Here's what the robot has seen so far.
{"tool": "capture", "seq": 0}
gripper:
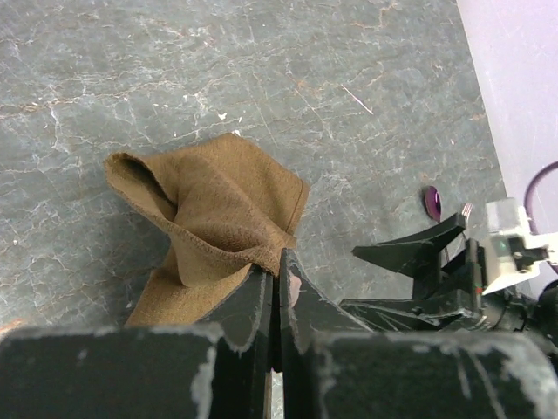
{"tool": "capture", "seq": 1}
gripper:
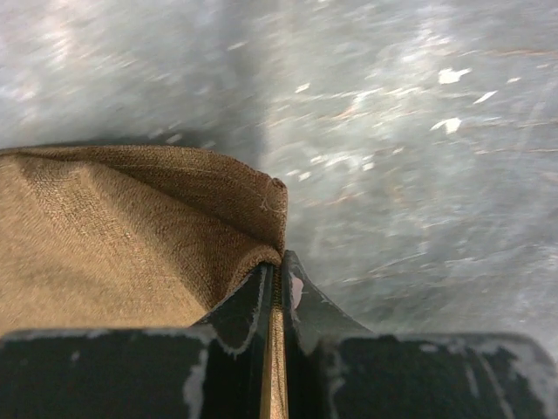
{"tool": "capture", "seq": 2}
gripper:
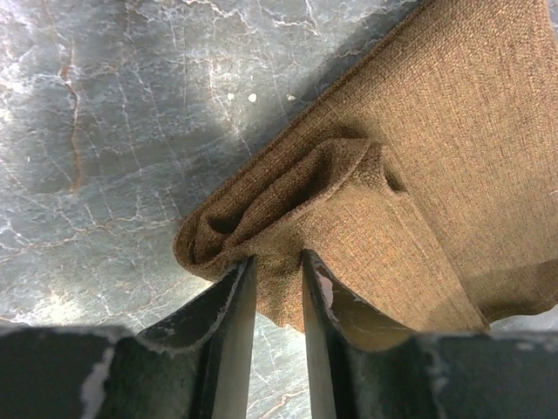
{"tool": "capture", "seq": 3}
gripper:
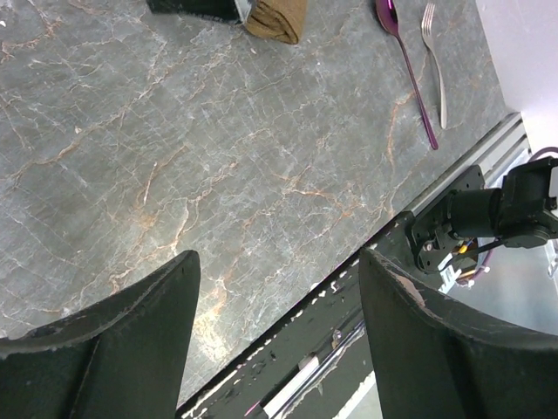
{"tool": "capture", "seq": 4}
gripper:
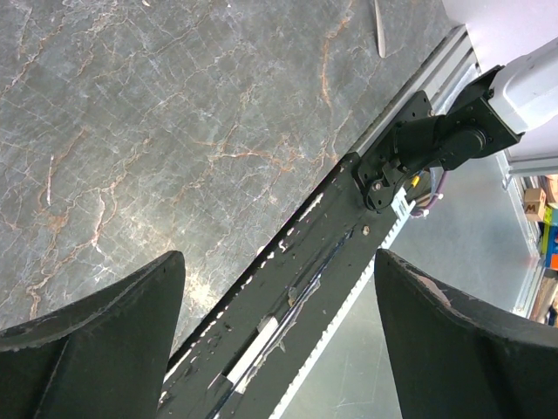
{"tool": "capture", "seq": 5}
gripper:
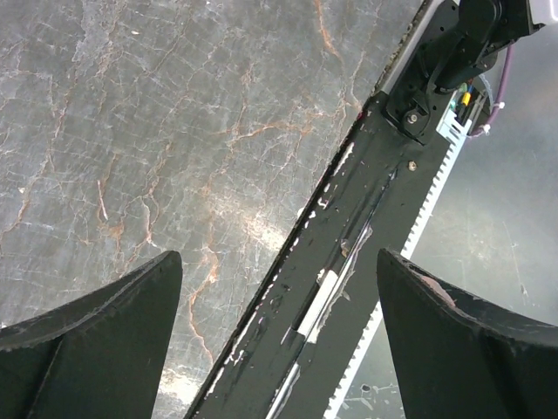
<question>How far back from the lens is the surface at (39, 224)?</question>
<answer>Somewhere near 30.0 cm.</answer>
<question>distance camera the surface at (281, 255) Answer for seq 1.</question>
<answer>The surface at (281, 255) sits about 14.0 cm away.</answer>
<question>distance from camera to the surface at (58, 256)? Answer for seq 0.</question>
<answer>The surface at (58, 256) sits about 32.4 cm away.</answer>
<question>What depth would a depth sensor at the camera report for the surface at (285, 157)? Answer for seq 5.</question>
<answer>Estimated at 38.4 cm.</answer>
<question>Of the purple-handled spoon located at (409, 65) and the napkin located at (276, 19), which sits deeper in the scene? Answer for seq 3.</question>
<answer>The purple-handled spoon, by depth.</answer>
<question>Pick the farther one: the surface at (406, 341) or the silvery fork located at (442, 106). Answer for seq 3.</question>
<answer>Looks like the silvery fork located at (442, 106).</answer>
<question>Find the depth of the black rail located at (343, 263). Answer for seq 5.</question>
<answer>I'd estimate 39.2 cm.</answer>
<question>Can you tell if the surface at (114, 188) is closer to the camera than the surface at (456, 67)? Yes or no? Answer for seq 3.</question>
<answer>yes</answer>
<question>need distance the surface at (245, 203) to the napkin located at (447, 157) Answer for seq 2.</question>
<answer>It comes to 9.0 cm.</answer>
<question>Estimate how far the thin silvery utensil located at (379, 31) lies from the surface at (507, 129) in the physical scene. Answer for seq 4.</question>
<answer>Somewhere around 21.2 cm.</answer>
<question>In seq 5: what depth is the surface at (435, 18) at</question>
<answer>Maybe 47.2 cm.</answer>
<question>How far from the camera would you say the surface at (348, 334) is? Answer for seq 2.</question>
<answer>I'd estimate 7.1 cm.</answer>
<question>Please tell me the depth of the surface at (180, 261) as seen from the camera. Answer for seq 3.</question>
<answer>12.7 cm from the camera.</answer>
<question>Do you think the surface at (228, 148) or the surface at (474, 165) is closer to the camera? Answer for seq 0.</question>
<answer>The surface at (228, 148) sits closer.</answer>
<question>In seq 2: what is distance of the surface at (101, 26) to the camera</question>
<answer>Maybe 9.7 cm.</answer>
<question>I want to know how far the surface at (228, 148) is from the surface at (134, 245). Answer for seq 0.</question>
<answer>Estimated: 13.9 cm.</answer>
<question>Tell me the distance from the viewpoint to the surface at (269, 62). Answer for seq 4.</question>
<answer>It's roughly 37.3 cm from the lens.</answer>
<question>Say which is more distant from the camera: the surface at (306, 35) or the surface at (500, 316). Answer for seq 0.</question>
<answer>The more distant is the surface at (306, 35).</answer>
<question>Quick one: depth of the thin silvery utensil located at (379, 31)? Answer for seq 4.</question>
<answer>The camera is 48.3 cm from the thin silvery utensil located at (379, 31).</answer>
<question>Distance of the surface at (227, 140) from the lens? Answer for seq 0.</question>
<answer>41.5 cm, roughly.</answer>
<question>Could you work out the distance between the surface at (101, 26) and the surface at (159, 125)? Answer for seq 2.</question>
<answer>Looks like 3.0 cm.</answer>
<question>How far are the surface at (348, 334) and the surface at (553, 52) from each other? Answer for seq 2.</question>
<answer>Somewhere around 13.7 cm.</answer>
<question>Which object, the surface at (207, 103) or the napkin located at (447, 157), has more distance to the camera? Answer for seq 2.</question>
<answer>the napkin located at (447, 157)</answer>
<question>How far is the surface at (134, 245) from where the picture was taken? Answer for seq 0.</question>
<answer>Roughly 35.8 cm from the viewpoint.</answer>
